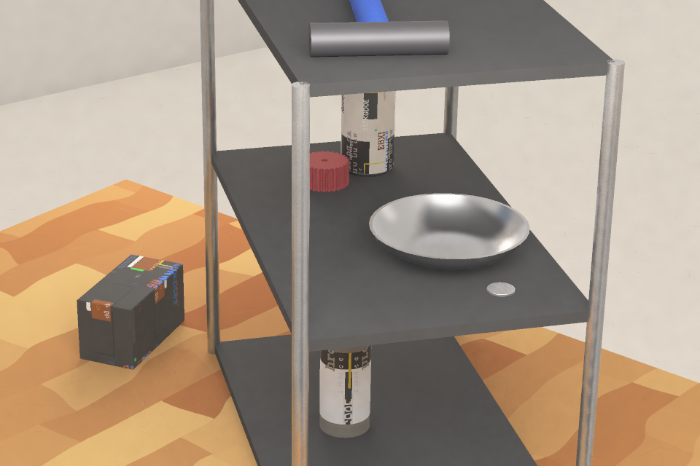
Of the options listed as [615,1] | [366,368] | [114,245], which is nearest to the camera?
[366,368]

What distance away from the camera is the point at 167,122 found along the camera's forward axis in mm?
5080

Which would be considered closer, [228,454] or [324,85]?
[324,85]

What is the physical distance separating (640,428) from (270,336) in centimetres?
42.2

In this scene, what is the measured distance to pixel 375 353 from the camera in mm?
1893

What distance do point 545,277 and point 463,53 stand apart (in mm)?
241

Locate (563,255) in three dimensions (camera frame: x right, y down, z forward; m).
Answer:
(0.517, 0.054, 4.306)

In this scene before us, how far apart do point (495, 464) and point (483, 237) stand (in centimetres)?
22.9

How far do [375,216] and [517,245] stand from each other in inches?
5.38

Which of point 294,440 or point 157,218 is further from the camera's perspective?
point 157,218

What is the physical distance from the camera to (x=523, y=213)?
4.529 m

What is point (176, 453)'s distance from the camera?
5.661 ft

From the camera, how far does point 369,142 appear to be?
1743mm

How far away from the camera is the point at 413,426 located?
1.757 metres

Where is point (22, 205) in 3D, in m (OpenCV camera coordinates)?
(-0.836, -0.070, 4.532)

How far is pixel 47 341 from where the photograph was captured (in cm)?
193.1

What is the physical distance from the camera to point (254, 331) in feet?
6.423
